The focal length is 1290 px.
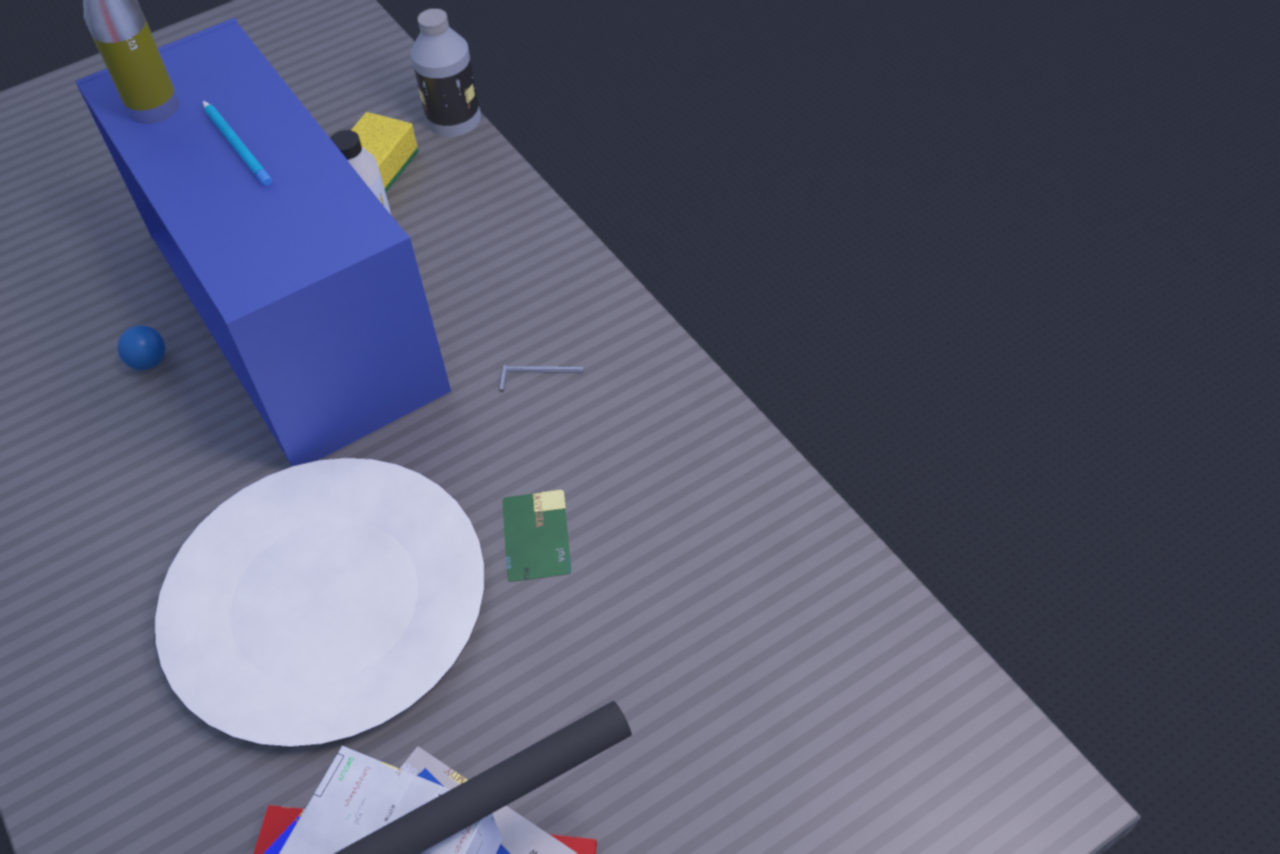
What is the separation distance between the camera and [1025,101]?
2.725 metres

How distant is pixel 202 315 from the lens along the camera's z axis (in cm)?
126.7

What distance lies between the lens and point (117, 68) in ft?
3.622

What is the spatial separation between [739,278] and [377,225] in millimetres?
1463

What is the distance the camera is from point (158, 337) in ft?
4.003

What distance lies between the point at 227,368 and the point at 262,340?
226 millimetres

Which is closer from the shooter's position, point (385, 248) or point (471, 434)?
point (385, 248)

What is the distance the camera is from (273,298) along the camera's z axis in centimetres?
101.0

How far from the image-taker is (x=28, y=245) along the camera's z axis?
1.353 meters

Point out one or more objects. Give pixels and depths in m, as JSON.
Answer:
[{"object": "bottle", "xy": [444, 77], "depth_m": 1.361}, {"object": "hex key", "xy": [534, 369], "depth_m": 1.205}]

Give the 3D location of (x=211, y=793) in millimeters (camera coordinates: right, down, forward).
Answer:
(-324, 277, 972)

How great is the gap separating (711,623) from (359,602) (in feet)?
0.954

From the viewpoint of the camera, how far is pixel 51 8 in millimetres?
3128

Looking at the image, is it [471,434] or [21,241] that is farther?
[21,241]

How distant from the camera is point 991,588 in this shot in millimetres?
2019

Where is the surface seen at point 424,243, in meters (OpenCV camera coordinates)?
(-0.222, -0.189, 1.323)

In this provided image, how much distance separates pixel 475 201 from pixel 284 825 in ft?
2.226

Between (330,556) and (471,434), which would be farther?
(471,434)
